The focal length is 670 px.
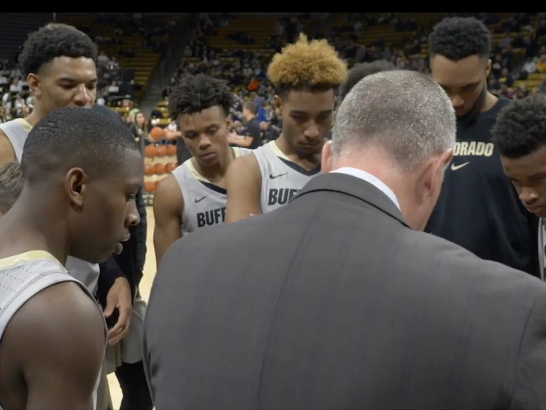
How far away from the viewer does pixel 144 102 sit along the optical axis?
73.7 ft

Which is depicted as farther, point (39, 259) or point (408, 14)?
point (408, 14)

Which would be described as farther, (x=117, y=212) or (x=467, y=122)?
(x=467, y=122)

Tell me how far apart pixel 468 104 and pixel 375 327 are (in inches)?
72.3

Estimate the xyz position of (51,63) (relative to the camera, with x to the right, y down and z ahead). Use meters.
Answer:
(-0.91, -0.58, 2.70)

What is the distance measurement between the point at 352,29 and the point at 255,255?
2308cm

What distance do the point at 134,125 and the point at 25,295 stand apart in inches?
399

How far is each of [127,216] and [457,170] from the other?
4.85 ft

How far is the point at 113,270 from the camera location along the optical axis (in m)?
2.67

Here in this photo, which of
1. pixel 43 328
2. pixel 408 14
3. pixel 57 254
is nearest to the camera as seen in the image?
pixel 43 328

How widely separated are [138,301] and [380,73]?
1.79 metres

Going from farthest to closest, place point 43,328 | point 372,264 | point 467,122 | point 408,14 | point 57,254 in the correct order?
point 408,14 > point 467,122 > point 57,254 > point 43,328 > point 372,264

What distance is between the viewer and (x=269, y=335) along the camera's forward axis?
1058mm

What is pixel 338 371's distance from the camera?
1.03m

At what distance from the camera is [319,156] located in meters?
2.62

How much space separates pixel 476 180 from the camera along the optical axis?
2.63 m

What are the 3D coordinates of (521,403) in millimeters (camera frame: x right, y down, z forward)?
(360, 289, 989)

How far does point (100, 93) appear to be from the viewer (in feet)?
61.8

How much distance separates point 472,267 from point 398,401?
0.24m

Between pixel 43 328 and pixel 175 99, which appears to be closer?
pixel 43 328

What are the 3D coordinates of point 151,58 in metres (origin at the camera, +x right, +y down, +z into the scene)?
(-4.50, -5.40, 24.40)

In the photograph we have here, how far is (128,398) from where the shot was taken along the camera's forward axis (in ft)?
9.64

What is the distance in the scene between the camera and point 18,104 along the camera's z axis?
1602cm
